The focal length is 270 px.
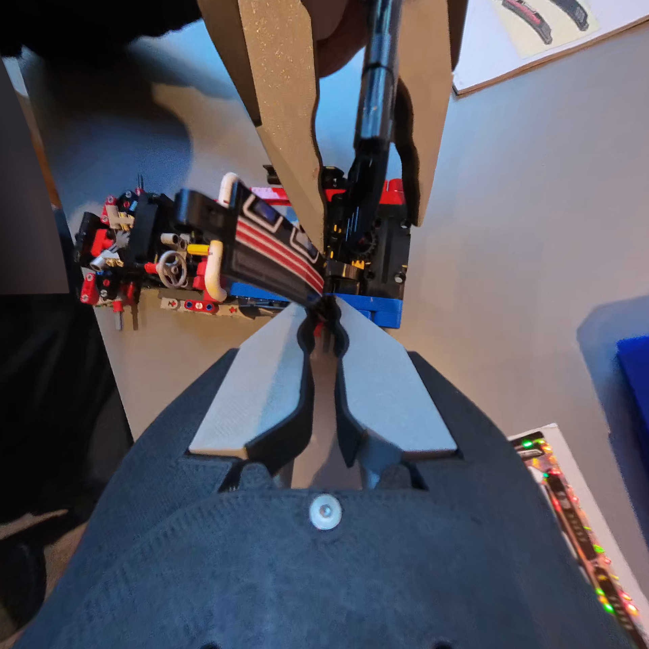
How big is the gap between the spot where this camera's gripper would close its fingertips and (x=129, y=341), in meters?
0.18

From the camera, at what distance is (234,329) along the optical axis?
8.43 inches

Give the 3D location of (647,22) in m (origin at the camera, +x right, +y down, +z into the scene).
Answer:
(0.233, -0.218, 0.197)

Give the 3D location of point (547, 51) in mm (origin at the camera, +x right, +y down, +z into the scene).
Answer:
(166, -203, 202)

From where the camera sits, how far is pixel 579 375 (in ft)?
0.57

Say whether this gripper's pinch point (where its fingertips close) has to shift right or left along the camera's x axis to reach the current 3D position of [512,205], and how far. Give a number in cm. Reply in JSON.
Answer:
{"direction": "right", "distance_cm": 13.4}

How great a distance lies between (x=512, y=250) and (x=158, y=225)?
242mm

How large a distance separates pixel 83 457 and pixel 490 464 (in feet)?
1.38

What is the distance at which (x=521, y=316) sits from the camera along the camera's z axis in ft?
0.60

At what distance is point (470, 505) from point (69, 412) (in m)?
0.39

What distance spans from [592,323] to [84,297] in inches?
13.93

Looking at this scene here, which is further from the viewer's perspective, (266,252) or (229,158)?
(229,158)

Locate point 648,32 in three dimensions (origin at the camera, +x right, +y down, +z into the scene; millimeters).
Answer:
(232, -209, 196)

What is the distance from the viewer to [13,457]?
259 millimetres

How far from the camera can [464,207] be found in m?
0.20

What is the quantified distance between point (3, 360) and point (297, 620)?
344mm

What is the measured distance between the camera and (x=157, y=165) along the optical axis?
0.25m

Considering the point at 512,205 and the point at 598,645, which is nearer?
the point at 598,645

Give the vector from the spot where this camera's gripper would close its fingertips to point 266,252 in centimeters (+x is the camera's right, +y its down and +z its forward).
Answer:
(-1.6, -0.6, -7.6)

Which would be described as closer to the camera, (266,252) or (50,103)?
(266,252)

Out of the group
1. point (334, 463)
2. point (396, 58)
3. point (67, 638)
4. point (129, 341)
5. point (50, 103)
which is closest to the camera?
point (67, 638)

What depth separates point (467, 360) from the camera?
0.18m

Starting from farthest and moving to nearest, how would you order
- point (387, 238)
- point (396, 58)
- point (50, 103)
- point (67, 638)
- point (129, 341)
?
1. point (50, 103)
2. point (129, 341)
3. point (387, 238)
4. point (396, 58)
5. point (67, 638)

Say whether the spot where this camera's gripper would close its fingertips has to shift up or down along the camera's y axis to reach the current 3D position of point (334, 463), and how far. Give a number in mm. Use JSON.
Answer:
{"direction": "down", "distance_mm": 110}

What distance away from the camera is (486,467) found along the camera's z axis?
6.1 cm

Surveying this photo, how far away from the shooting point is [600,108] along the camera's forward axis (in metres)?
0.19

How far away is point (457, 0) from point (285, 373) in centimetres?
15.4
